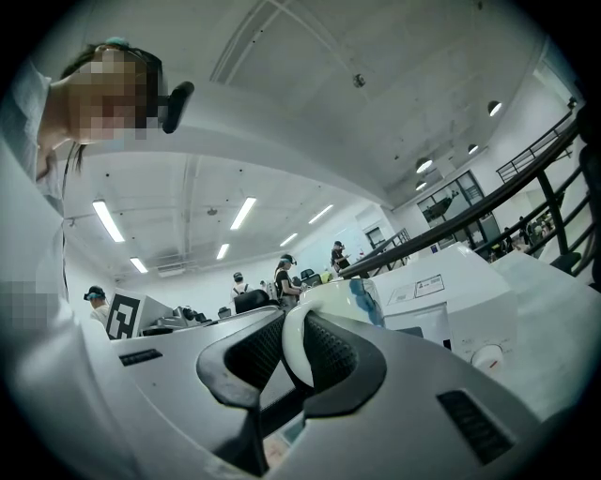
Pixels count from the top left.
### Under 0.07 metres from the camera, the white handle near 293,342? Yes or no?
No

### Under 3 metres from the camera, the spot at pixel 275,207? Yes or no?
No

### Under 4.8 metres from the camera, the spot at pixel 284,184? Yes or no?
Yes

### Under 1 metre from the camera, the spot at pixel 252,201? Yes or no?
No

### Under 0.5 metres from the camera, the spot at pixel 217,128? Yes or no?
No

### Under 2 metres from the camera, the spot at pixel 261,126? Yes or no?
Yes

